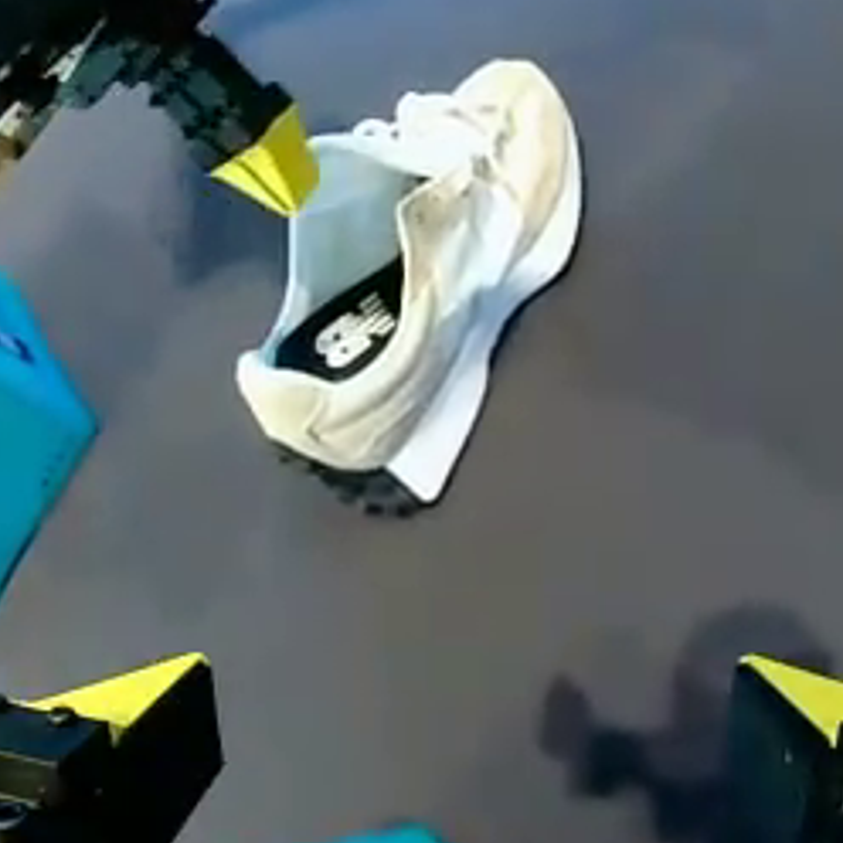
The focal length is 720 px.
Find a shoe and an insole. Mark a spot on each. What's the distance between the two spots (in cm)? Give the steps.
Shoe: at (440, 212), depth ≈ 33.5 cm
Insole: at (341, 338), depth ≈ 35.9 cm
Offset across the image ≈ 7.7 cm
Depth offset = 35.9 - 33.5 = 2.4 cm
Total distance = sqrt(offset across the image^2 + depth offset^2) = sqrt(7.7^2 + 2.4^2) = 8.1 cm
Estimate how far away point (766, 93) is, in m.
0.409
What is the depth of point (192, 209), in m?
0.609
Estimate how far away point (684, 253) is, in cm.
38.7
